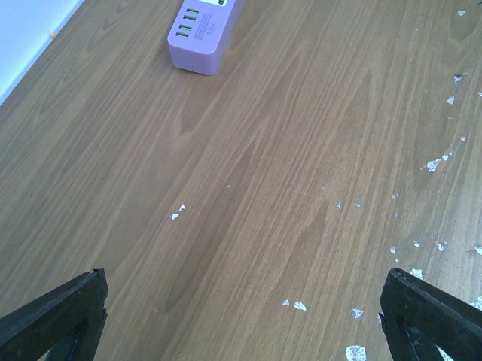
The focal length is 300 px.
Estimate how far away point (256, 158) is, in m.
0.262
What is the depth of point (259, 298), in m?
0.220
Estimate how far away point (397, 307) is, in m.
0.087
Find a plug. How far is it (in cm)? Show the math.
Pixel: (199, 34)
Endpoints: (175, 20), (228, 40)
Size in the image = sqrt((228 - 175)^2 + (40 - 20)^2) = 57 px
True size ≈ 5.5 cm
Depth = focal length * true size / size in the image = 300 * 5.5 / 57 = 28.9 cm
